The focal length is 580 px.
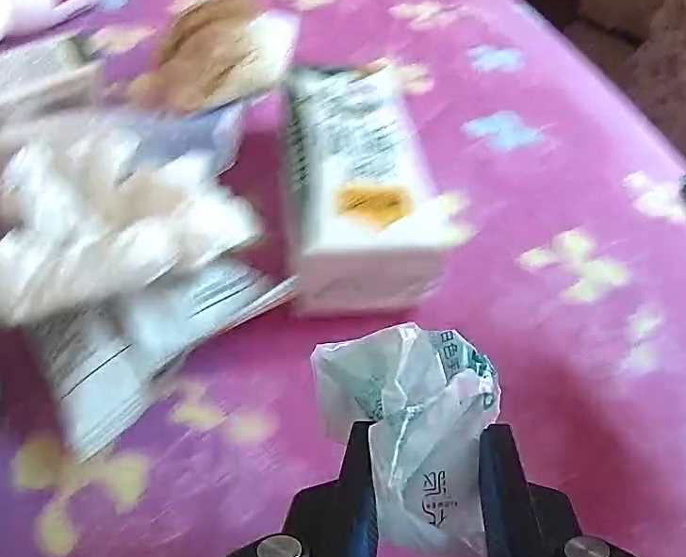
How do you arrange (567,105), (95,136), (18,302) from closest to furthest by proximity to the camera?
1. (18,302)
2. (95,136)
3. (567,105)

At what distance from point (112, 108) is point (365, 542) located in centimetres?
26.3

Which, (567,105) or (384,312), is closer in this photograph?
(384,312)

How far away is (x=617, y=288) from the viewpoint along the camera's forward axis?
9.53 inches

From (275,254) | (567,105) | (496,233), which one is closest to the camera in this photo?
(275,254)

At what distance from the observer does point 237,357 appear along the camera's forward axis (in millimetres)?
196

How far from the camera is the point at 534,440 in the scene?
0.619 feet

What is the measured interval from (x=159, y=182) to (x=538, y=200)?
18.4 cm

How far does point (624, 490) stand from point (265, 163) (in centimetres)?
20.3

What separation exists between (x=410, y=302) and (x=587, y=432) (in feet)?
0.27

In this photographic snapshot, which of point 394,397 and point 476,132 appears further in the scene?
point 476,132

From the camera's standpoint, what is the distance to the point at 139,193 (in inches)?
6.79

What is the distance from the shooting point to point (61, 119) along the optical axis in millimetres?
220

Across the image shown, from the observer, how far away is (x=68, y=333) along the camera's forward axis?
167 millimetres

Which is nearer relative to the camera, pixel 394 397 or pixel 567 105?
pixel 394 397

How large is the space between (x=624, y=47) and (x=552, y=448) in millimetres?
1679

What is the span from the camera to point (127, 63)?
30.5cm

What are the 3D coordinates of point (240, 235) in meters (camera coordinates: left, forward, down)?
(0.035, 0.195, -0.015)

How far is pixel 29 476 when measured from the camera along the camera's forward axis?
15.8cm

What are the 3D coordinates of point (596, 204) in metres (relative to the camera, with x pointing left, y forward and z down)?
(-0.130, 0.279, -0.039)

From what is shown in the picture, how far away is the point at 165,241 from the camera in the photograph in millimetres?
160

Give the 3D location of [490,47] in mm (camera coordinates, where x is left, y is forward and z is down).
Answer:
(-99, 378, -164)

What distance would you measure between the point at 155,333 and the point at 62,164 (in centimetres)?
7.1
